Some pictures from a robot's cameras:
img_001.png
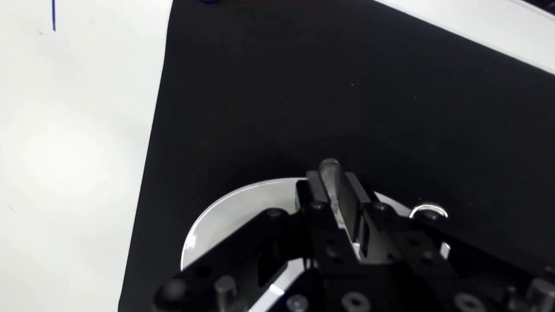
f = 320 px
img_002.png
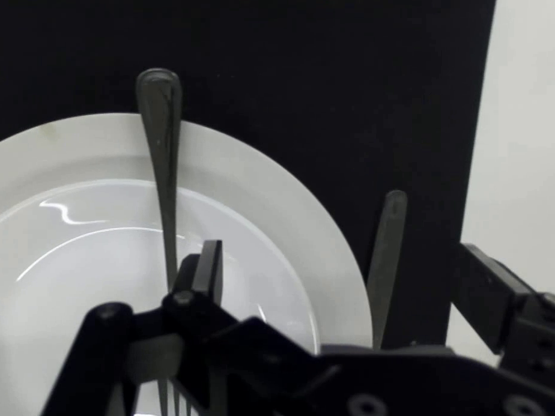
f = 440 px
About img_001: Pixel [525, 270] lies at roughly 9.8 cm from the camera.
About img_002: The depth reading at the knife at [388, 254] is 24.2 cm.
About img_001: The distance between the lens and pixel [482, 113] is 19.2 cm.
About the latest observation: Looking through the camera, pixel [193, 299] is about 11.3 cm away.
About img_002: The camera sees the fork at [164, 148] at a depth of 18.9 cm.
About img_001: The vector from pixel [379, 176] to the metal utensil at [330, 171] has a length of 6.7 cm.
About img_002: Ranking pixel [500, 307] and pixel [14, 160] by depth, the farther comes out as pixel [14, 160].
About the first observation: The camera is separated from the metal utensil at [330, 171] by 17.5 cm.
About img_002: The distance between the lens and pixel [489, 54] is 22.6 cm.
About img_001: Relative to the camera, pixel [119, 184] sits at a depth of 30.9 cm.
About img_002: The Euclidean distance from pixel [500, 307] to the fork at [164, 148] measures 13.9 cm.
